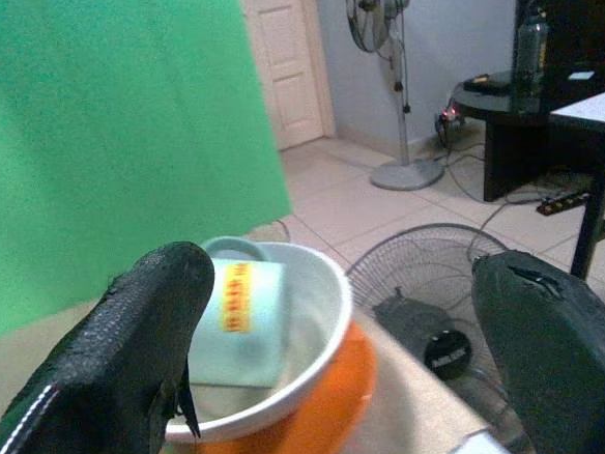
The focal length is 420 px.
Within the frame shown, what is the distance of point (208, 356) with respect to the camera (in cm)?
22.7

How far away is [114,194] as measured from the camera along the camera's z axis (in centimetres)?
41.1

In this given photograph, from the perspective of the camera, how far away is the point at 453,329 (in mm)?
758

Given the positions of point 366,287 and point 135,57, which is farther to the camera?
point 366,287

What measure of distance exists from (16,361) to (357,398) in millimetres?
316

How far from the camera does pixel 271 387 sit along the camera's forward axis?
238 millimetres

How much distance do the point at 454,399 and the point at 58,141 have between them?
1.232ft

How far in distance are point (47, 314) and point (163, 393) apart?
1.373 ft

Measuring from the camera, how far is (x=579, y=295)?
69mm

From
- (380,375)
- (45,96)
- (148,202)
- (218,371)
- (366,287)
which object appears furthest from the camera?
(366,287)

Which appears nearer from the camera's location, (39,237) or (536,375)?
(536,375)

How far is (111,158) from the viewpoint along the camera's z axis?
39.9cm

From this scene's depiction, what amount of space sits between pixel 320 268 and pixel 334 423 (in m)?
0.095

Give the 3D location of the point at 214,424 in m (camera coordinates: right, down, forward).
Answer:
(-0.042, 0.094, 0.201)

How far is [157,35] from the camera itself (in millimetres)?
380

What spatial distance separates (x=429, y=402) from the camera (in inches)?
10.25

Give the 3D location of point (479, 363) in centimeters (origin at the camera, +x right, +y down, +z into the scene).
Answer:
(32.3, 24.9, 76.5)

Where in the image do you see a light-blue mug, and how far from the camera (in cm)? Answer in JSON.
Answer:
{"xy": [238, 319], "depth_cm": 22.9}
